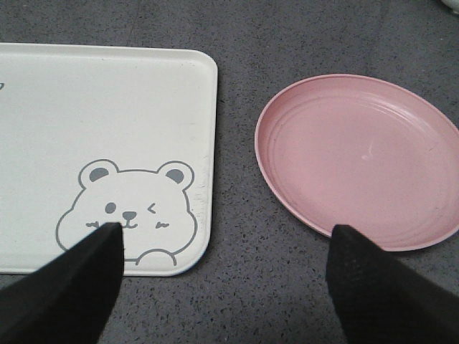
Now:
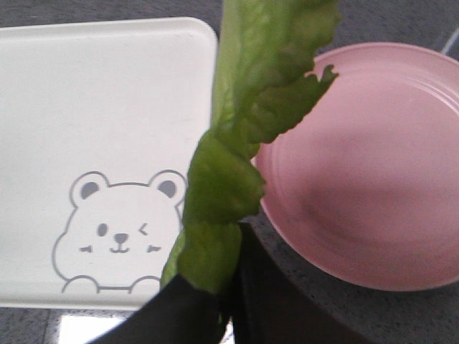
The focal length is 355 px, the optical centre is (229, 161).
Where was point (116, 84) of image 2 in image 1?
[128, 93]
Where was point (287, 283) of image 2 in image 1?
on the gripper
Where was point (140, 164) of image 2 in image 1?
[150, 155]
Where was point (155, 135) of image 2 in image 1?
[164, 133]
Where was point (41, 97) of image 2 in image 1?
[55, 98]
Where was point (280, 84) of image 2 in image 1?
moved
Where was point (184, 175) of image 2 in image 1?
[191, 165]
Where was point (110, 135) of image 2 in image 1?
[121, 131]
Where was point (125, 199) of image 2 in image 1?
[134, 183]
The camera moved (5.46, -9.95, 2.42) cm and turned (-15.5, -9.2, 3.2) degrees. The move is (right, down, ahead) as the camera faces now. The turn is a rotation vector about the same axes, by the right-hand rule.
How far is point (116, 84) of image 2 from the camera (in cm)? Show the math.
Same point in image 1: (128, 93)
Lens distortion: small
With the camera's turn undone = (128, 93) rotated by (15.5, 9.2, -3.2) degrees = (175, -6)
Disparity in y = -6 - 84 = -90 px
Pixels from centre = -6 - 161 = -167 px
Depth = (focal length · move down - pixels from centre · move ahead) / disparity = (355 · (-9.95) - (-167) · 2.42) / (-90) = (-3532.25 - (-404.14)) / (-90) = -3128.11 / (-90) = 34.8 cm
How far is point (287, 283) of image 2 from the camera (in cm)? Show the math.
Same point in image 1: it moves with the camera, so can't triangulate
Estimated depth ≈ 8.1 cm
